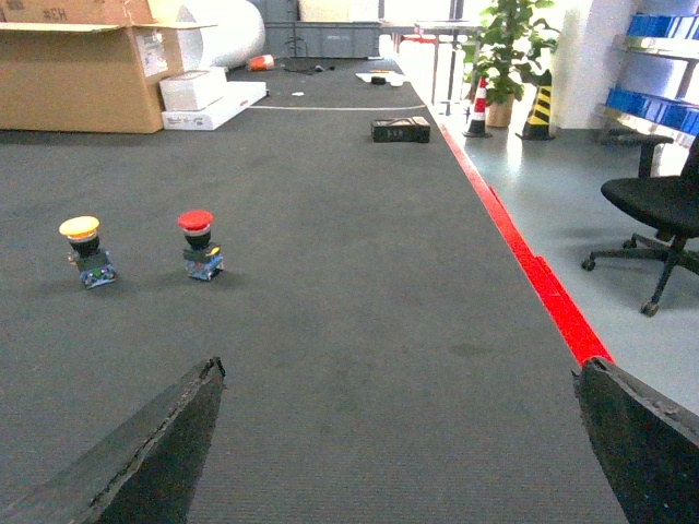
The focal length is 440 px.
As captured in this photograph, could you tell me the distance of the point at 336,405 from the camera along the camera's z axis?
37.2cm

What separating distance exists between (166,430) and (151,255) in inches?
22.30

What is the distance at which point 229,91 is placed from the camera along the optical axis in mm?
1410

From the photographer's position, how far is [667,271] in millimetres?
1847

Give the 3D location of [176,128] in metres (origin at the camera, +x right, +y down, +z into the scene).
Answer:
(-0.487, -0.386, 1.177)

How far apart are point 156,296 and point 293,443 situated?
0.267 metres

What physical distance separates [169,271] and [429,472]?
1.306 ft

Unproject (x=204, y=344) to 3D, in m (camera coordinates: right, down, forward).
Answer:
(-0.151, 0.073, 0.435)

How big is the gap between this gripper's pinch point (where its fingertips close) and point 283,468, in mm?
260

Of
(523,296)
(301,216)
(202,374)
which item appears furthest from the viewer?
(301,216)

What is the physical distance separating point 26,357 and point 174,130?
906 mm

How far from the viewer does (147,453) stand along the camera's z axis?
7.0 cm

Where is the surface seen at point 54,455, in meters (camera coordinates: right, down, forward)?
(-0.227, 0.139, 0.328)

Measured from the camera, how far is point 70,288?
0.518 m

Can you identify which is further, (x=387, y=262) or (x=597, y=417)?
(x=387, y=262)

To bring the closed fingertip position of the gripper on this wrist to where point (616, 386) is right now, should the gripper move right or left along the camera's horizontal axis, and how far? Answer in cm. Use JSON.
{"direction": "right", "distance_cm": 4.2}

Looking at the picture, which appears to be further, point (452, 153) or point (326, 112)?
point (326, 112)

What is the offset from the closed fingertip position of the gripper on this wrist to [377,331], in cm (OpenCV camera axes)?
(1.2, 4.0, 35.7)

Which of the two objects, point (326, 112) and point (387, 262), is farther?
point (326, 112)

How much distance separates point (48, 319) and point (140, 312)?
3.71 inches

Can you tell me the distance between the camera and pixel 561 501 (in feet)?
0.997

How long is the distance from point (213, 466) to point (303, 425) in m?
0.073

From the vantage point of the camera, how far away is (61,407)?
366 millimetres

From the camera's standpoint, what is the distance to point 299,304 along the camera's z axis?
0.498 metres

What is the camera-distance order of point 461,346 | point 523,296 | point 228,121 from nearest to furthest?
point 461,346 < point 523,296 < point 228,121

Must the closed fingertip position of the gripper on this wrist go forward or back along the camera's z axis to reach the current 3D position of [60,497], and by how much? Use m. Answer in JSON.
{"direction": "back", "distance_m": 0.040}

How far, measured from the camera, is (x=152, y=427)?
75 mm
